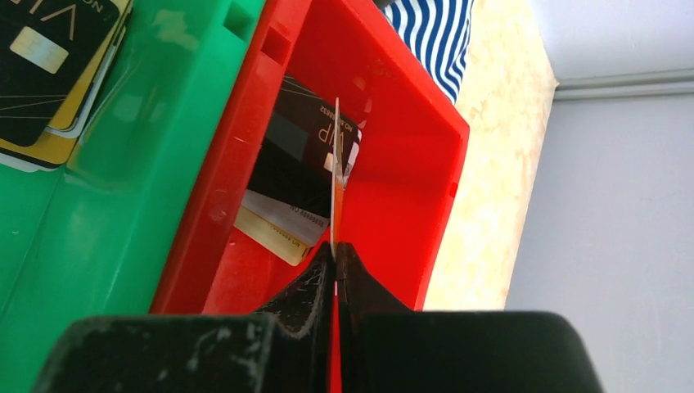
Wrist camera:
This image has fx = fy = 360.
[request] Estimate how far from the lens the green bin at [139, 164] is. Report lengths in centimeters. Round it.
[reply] 8 cm
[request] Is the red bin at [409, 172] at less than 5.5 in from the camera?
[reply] No
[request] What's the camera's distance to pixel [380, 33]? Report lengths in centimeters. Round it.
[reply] 12 cm
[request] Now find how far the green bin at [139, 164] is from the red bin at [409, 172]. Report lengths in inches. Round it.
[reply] 5 in
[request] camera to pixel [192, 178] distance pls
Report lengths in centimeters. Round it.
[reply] 8 cm
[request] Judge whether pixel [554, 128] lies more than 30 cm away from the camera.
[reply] Yes
